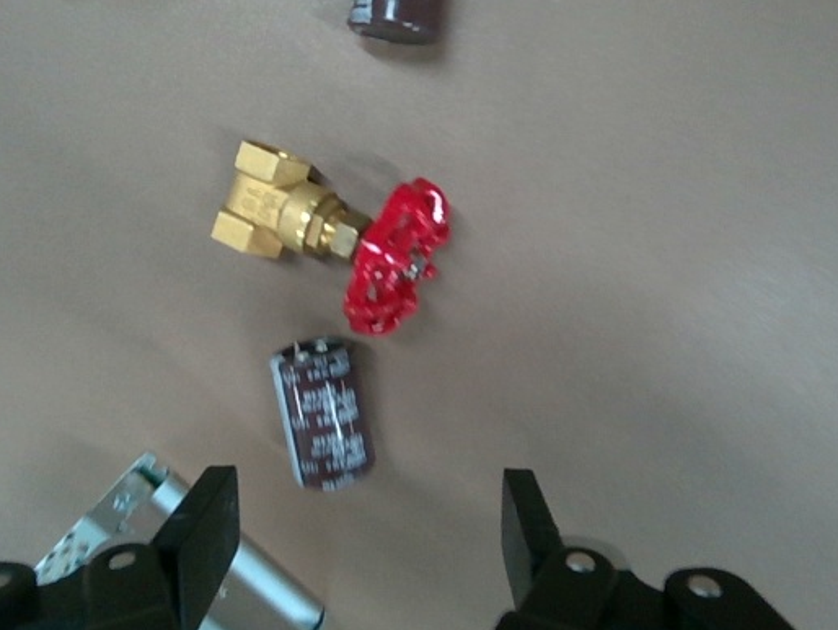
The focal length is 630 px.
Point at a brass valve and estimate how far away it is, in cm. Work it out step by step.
Pixel: (274, 209)
Edge pixels: (283, 248), (311, 165)
Size in pixels = sqrt((311 - 283)**2 + (248 - 165)**2) = 88 px
Actual size ~ 2.9 cm
Distance from the camera = focal length * actual size / size in pixels = 630 * 2.9 / 88 = 20.8 cm
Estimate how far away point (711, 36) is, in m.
0.21
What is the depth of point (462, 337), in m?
0.23
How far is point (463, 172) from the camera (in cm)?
22.0
